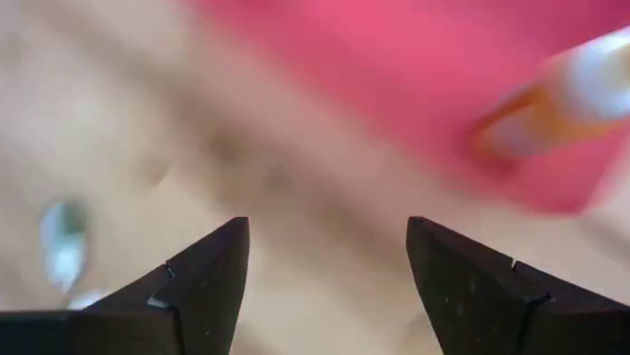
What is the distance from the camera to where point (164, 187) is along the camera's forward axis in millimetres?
225

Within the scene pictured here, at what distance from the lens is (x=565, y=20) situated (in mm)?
216

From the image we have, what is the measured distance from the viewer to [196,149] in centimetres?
22.6

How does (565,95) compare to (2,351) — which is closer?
(2,351)

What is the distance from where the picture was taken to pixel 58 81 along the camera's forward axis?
240 millimetres

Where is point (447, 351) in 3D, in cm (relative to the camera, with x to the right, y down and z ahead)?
(3.4, 4.5, 9.3)

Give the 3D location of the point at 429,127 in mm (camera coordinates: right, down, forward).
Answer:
(68, -30, 216)

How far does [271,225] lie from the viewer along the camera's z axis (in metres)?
0.218

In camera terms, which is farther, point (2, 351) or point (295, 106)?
point (295, 106)

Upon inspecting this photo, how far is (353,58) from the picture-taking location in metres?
0.225

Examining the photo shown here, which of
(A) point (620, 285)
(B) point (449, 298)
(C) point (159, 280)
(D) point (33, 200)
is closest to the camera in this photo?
(C) point (159, 280)

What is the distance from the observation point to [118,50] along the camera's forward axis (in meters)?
0.239

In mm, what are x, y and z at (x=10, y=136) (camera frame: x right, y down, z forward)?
(-211, -28, 238)

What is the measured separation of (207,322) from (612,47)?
145 mm

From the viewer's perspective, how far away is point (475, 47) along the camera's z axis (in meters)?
0.219

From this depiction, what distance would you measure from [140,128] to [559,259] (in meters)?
0.263

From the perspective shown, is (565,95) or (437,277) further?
(565,95)

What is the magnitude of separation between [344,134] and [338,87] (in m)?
0.030

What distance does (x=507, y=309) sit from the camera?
0.069m

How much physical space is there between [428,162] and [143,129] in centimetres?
18.1

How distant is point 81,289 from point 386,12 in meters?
0.261

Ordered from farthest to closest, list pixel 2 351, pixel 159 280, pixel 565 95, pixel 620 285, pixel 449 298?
pixel 620 285 > pixel 565 95 > pixel 449 298 > pixel 159 280 > pixel 2 351

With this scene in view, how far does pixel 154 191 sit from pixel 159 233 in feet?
0.088
